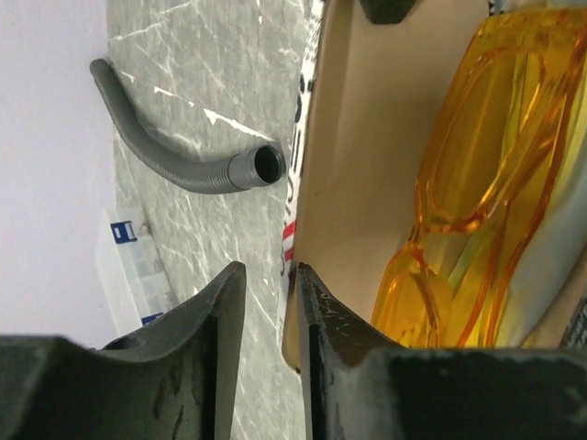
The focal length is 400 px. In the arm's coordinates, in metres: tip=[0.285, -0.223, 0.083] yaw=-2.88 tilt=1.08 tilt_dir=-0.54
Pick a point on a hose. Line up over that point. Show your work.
Hose: pixel (243, 171)
Spot straight below the gripper: (350, 251)
Error right in the picture: about -0.095 m
Error up in the picture: about 0.029 m
Picture right, in the arm's axes = (cos(yaw), sin(yaw)) = (cos(-2.88), sin(-2.88)) = (-0.966, -0.259)
Picture up, in the arm's axes = (-sin(yaw), cos(yaw)) = (0.259, -0.966)
Move = error right * picture right + error up * picture up = -0.095 * (-0.966, -0.259) + 0.029 * (0.259, -0.966) = (0.099, -0.003) m
Target = tip + move = (0.285, -0.223) + (0.099, -0.003) = (0.384, -0.226) m
Length of the move = sqrt(0.099^2 + (-0.003)^2) = 0.099 m
Lined up before moving (within 0.02 m)? 0.099 >= 0.02, so no
